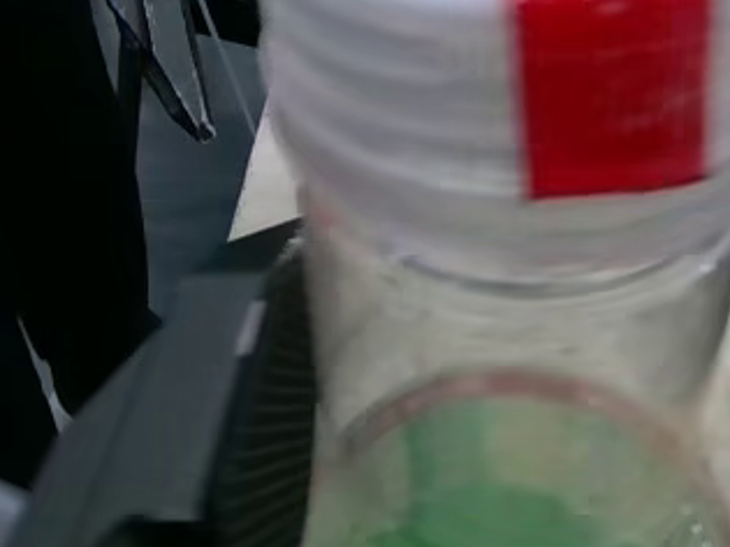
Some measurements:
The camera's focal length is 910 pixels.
Measured from the camera, the point at (258, 161) is 32 cm away.
From the lens, the point at (661, 149) is about 6 cm away.
The point at (513, 267) sits 7 cm from the camera.
Of the point at (480, 151) and the point at (290, 260), the more remote from the camera is the point at (290, 260).
The 3D distance between the point at (302, 168) and the point at (258, 161) comes to 25 cm.
Relative to the camera, the point at (302, 168) sits at a depth of 7 cm.
